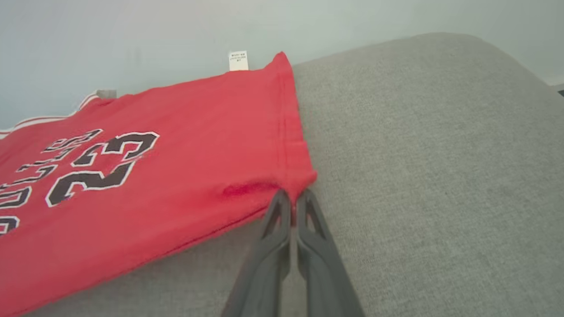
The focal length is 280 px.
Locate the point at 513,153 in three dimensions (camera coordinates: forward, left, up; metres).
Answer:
(0.196, -0.177, 0.005)

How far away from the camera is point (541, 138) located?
20.3 cm

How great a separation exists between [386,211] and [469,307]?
0.072m

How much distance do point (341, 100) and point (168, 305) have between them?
8.74 inches

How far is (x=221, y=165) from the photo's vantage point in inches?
8.31

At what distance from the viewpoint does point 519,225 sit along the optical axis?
158mm

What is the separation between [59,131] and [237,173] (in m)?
0.291

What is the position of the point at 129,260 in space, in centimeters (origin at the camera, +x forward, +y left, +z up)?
(17.7, 9.8, -6.5)

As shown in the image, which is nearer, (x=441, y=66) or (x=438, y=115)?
(x=438, y=115)

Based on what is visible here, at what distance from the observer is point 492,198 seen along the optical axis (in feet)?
0.566

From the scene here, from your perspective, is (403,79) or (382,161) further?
(403,79)

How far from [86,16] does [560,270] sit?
585 mm

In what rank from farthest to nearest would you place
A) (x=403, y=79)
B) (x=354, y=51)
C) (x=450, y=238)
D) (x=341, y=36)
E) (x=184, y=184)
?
(x=341, y=36) → (x=354, y=51) → (x=403, y=79) → (x=184, y=184) → (x=450, y=238)

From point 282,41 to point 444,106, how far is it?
0.307 metres

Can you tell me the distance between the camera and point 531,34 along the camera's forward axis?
0.495 m

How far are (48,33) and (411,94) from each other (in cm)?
50.4

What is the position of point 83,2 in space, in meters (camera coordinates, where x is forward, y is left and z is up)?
(0.411, 0.270, 0.212)

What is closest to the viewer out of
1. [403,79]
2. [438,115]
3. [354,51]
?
[438,115]

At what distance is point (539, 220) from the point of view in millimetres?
158

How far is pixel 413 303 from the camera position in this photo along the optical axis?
139 millimetres

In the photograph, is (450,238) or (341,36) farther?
(341,36)

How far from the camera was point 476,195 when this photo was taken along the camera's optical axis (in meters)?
0.176

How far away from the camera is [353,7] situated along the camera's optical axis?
449mm
